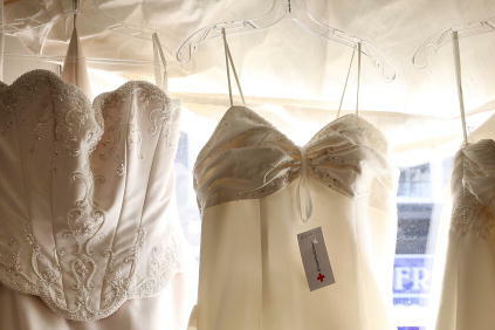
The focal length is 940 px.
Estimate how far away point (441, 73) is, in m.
2.08
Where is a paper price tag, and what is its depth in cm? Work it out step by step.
Location: (315, 259)
Edges: (309, 231), (322, 287)
Apparent span = sqrt((322 - 309)^2 + (287 - 231)^2) = 57 px
True span: about 10.7 cm
Distance = focal length * true span / apparent span = 940 * 10.7 / 57 = 176.5 cm
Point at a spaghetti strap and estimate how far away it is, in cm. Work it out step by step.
Location: (459, 84)
Edges: (454, 31), (465, 144)
Apparent span = sqrt((465 - 454)^2 + (144 - 31)^2) = 114 px
True span: about 21.9 cm
Distance = focal length * true span / apparent span = 940 * 21.9 / 114 = 180.6 cm
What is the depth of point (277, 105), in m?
2.09
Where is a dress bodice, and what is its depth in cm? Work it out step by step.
Location: (283, 160)
Edges: (197, 160), (396, 170)
Apparent span = sqrt((396 - 197)^2 + (170 - 160)^2) = 199 px
True span: about 37.4 cm
Distance = focal length * true span / apparent span = 940 * 37.4 / 199 = 176.7 cm
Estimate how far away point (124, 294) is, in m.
1.75
